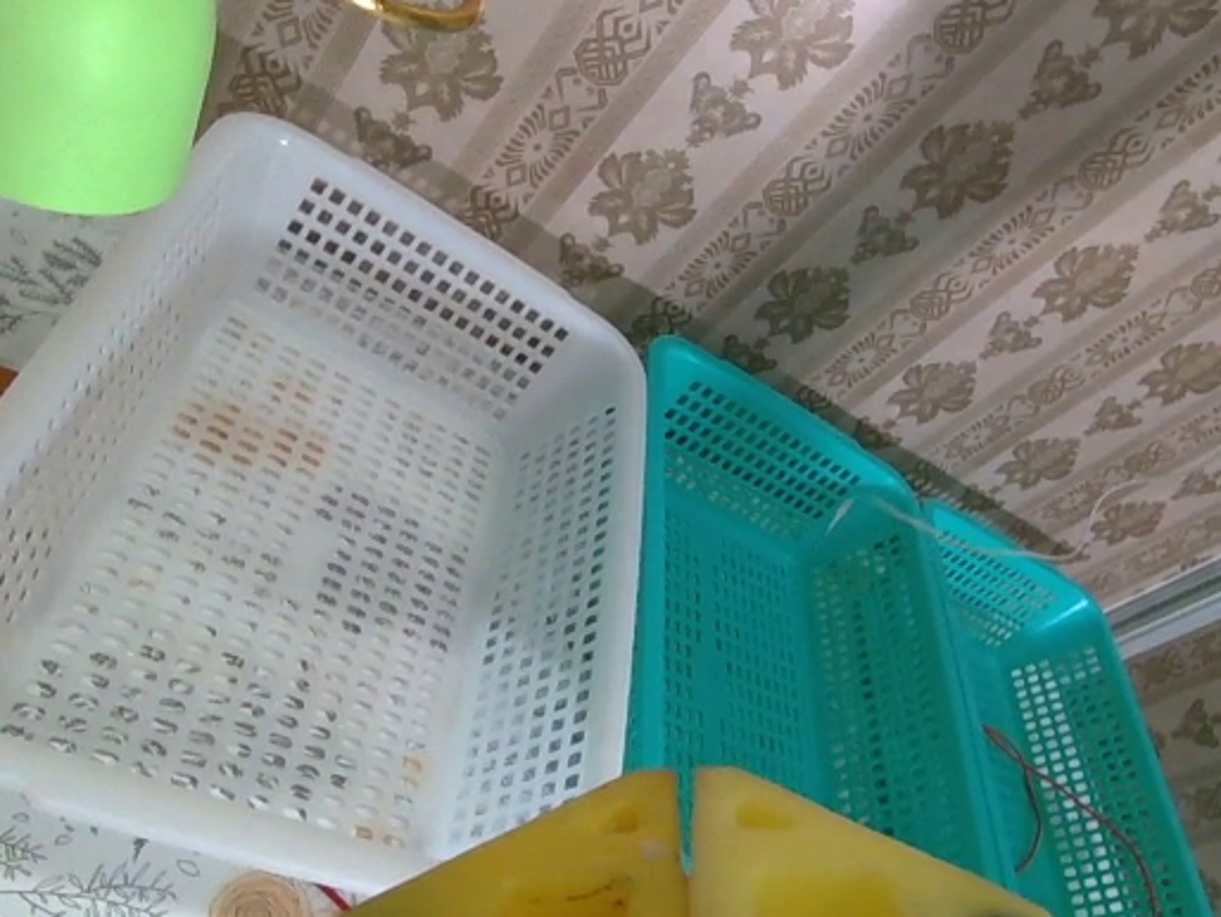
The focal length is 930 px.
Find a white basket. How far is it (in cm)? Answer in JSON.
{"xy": [271, 576], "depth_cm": 45.3}
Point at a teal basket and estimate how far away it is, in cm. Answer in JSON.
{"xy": [832, 647], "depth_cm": 68.6}
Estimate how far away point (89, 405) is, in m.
0.37
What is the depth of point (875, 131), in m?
0.55
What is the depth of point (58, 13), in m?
0.24
